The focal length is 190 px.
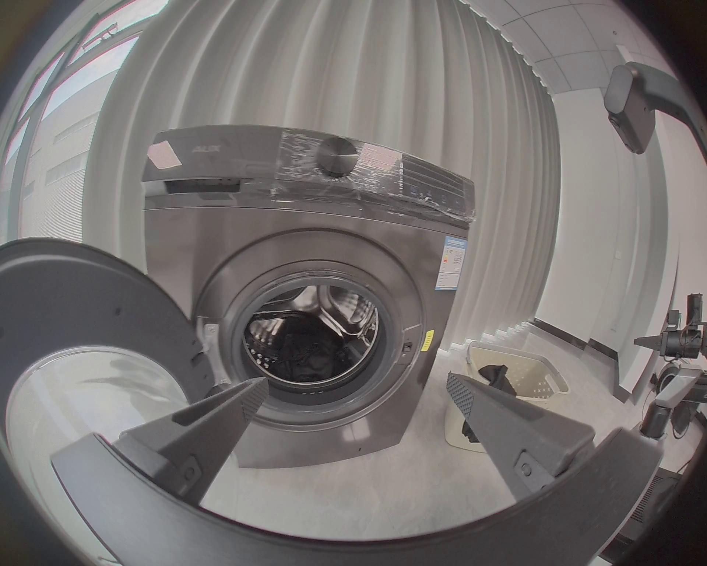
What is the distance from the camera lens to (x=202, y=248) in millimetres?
227

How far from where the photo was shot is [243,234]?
24.0 cm

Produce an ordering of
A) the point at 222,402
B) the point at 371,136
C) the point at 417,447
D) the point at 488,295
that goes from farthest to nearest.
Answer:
the point at 488,295 → the point at 371,136 → the point at 417,447 → the point at 222,402

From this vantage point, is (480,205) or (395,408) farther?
(480,205)

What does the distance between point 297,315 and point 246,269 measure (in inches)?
14.61

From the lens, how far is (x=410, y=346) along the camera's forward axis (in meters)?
0.401

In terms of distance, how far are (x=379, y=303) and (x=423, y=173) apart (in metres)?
0.241

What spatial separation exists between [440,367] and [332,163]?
1.159m

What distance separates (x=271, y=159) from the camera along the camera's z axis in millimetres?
215

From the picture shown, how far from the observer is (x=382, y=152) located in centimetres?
26.2

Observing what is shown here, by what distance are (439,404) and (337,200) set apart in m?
0.934

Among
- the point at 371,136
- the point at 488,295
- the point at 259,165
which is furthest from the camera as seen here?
the point at 488,295

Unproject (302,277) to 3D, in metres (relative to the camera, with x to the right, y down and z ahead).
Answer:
(-0.078, -0.009, 0.288)

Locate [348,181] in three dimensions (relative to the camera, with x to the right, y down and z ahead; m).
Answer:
(-0.006, -0.144, 0.251)

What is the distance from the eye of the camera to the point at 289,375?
0.469m

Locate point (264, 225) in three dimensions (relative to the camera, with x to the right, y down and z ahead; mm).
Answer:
(-121, -80, 245)

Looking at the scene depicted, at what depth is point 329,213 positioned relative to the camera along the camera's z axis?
26.4 centimetres

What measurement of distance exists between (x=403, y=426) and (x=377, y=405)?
195mm

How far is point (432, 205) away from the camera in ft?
0.975

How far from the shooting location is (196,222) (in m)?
0.213

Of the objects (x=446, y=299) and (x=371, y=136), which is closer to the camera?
(x=446, y=299)

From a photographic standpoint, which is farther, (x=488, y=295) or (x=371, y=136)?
(x=488, y=295)

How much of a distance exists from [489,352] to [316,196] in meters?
0.811
